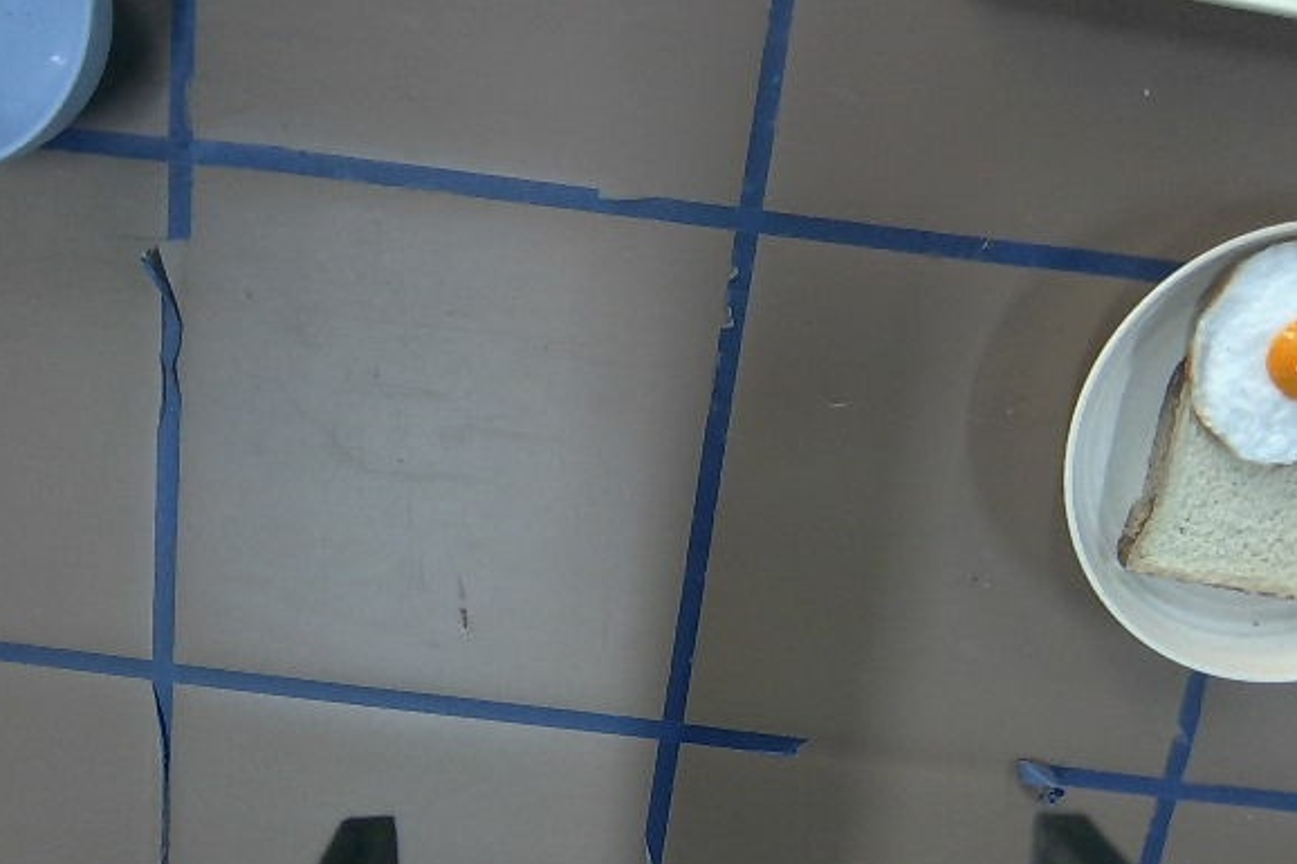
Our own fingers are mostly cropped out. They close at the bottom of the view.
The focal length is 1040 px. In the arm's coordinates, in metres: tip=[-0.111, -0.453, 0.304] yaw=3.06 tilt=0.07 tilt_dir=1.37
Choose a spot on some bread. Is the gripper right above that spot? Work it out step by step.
Bread: pixel (1219, 519)
Where the gripper would land: (663, 472)
Error right in the image ≈ 0.237 m
Error up in the image ≈ -0.023 m
Image right, in the arm's axes = (cos(yaw), sin(yaw)) = (cos(3.06), sin(3.06)) = (-0.997, 0.082)
Image up, in the arm's axes = (-sin(yaw), cos(yaw)) = (-0.082, -0.997)
Move = error right × image right + error up × image up = 0.237 × (-0.997, 0.082) + (-0.023) × (-0.082, -0.997) = (-0.234, 0.042) m
Target = tip + move = (-0.111, -0.453) + (-0.234, 0.042) = (-0.345, -0.411) m
Distance to move = √((-0.234)² + 0.042²) = 0.238 m
Lined up (within 0.02 m)? 0.238 ≥ 0.02, so no
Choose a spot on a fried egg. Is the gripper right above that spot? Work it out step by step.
Fried egg: pixel (1264, 339)
Where the gripper would land: (663, 472)
Error right in the image ≈ 0.243 m
Error up in the image ≈ 0.054 m
Image right, in the arm's axes = (cos(yaw), sin(yaw)) = (cos(3.06), sin(3.06)) = (-0.997, 0.082)
Image up, in the arm's axes = (-sin(yaw), cos(yaw)) = (-0.082, -0.997)
Move = error right × image right + error up × image up = 0.243 × (-0.997, 0.082) + 0.054 × (-0.082, -0.997) = (-0.247, -0.034) m
Target = tip + move = (-0.111, -0.453) + (-0.247, -0.034) = (-0.358, -0.487) m
Distance to move = √((-0.247)² + (-0.034)²) = 0.249 m
Lined up (within 0.02 m)? 0.249 ≥ 0.02, so no
